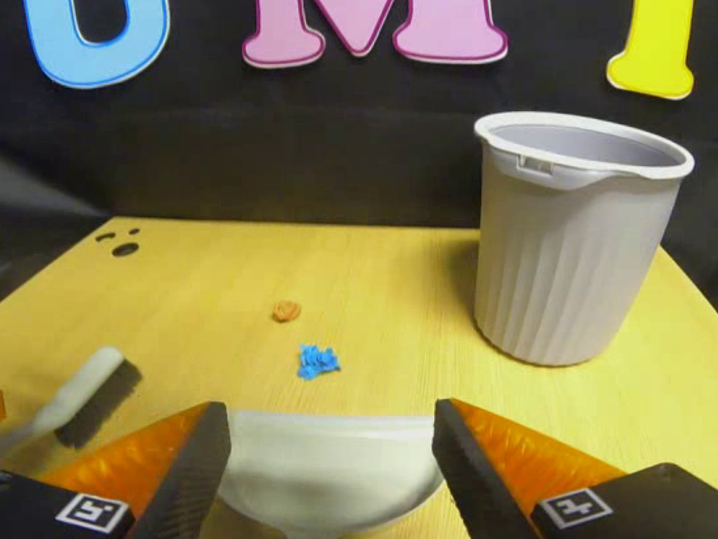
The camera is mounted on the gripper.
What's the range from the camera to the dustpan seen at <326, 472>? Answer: ~0.325 metres
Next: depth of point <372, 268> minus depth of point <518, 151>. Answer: ~0.312 metres
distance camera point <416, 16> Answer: ~0.469 metres
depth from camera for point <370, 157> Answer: ~0.641 metres
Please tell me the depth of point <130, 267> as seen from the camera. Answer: ~0.642 metres
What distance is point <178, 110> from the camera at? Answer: ~0.599 metres
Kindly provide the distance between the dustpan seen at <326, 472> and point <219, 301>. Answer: ~0.328 metres
